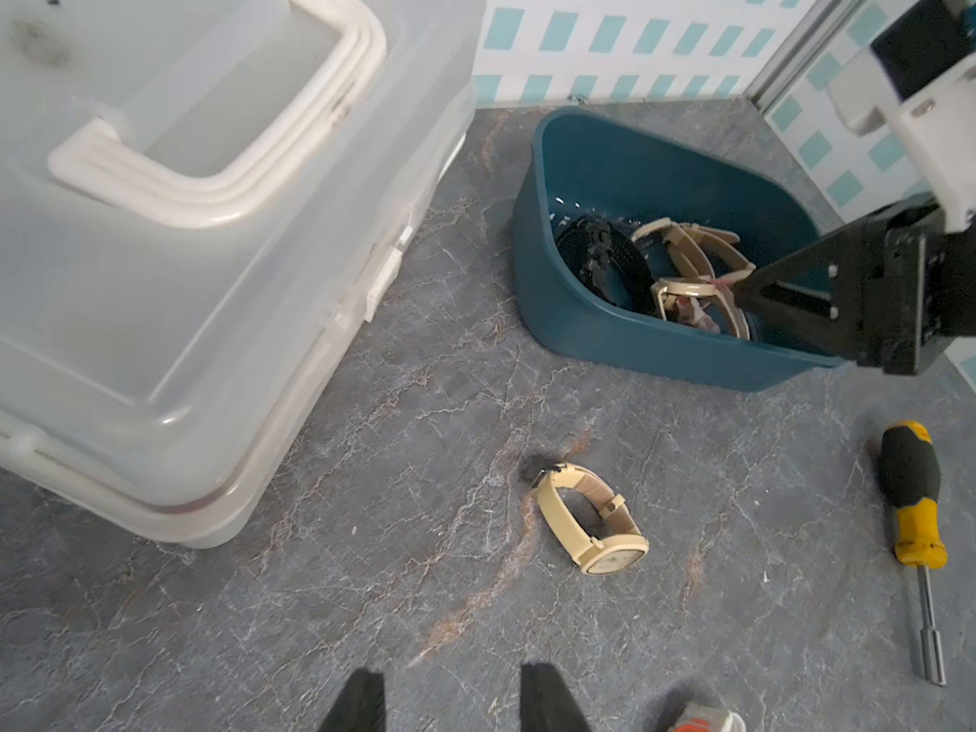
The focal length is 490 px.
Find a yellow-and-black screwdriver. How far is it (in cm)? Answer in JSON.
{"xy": [910, 469], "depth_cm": 36.4}
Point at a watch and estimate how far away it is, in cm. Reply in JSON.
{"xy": [610, 554], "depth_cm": 24.9}
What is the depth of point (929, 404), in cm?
44.8
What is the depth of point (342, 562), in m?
0.238
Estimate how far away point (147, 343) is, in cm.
11.9
